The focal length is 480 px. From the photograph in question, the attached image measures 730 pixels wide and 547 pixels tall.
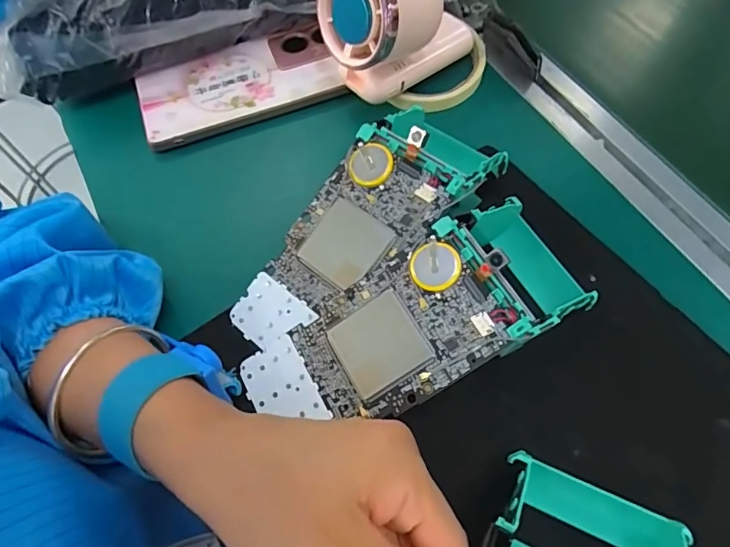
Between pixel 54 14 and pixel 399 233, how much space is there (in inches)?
10.38

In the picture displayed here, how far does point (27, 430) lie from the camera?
198 millimetres

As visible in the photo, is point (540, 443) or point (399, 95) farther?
point (399, 95)

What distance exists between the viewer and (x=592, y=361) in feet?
0.82

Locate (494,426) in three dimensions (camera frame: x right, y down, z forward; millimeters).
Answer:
(63, 74, 233)

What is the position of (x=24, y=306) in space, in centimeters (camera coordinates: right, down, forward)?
(-14.6, 1.4, 20.7)

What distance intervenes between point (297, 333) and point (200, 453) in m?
0.09

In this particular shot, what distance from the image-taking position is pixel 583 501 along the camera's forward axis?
209 millimetres

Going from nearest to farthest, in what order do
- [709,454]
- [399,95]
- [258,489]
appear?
[258,489] → [709,454] → [399,95]

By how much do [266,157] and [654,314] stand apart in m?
0.28

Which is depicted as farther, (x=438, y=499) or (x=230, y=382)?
(x=230, y=382)

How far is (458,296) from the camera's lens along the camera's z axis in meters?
0.23

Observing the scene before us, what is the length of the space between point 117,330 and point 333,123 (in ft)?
0.70

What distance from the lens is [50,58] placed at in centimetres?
32.2

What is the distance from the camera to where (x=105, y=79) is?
346 mm

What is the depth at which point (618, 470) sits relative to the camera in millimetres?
227

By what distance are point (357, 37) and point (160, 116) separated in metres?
0.15

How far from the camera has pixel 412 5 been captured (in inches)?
11.11

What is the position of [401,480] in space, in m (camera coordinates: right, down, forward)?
(0.013, 0.073, 0.169)

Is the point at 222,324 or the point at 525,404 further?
the point at 222,324

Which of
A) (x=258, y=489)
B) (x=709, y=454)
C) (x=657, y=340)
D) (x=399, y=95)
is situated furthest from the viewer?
(x=399, y=95)

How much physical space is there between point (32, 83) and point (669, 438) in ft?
1.43

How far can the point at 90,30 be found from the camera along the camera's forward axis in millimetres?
319
